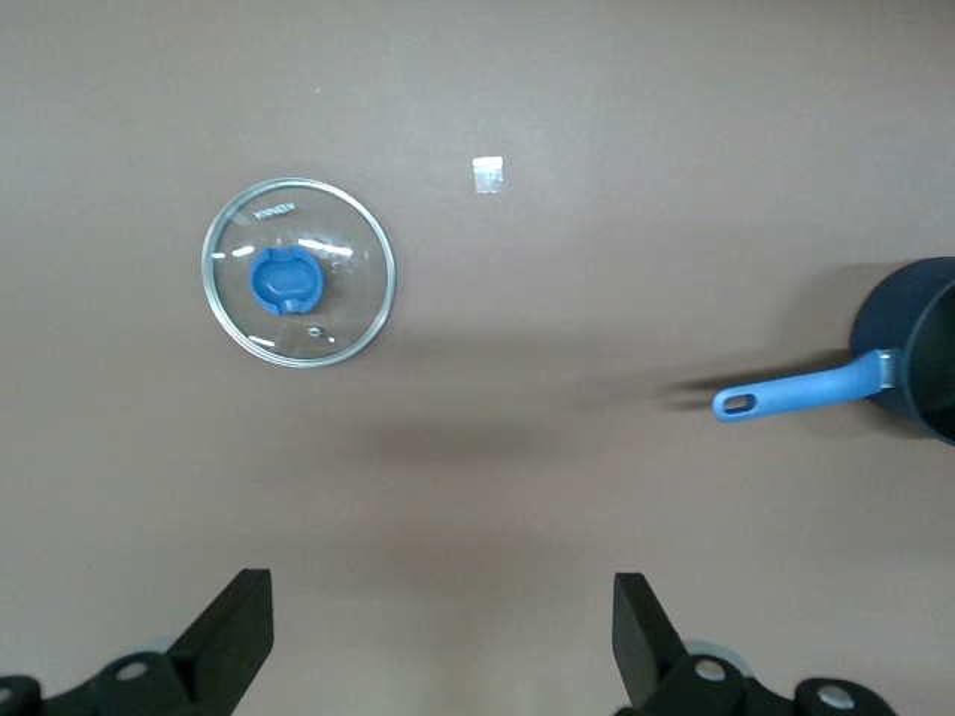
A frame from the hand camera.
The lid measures 17.1 centimeters across.
